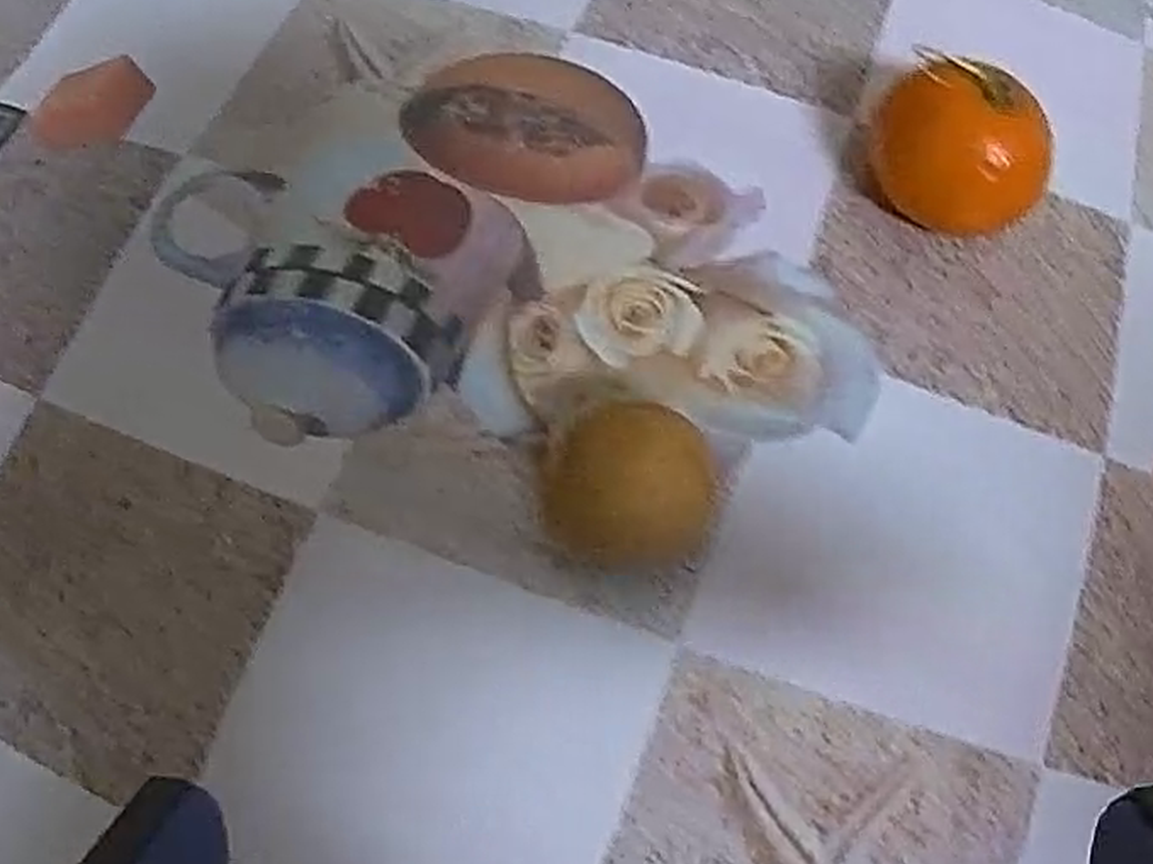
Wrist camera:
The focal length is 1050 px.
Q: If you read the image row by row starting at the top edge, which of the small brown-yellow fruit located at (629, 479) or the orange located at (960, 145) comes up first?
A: The orange
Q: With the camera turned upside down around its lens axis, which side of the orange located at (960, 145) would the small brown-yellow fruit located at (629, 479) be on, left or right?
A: Right
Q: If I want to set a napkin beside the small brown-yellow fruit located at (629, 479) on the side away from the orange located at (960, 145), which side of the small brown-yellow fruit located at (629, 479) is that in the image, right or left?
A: Left
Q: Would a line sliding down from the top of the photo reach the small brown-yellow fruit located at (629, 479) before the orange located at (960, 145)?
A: No
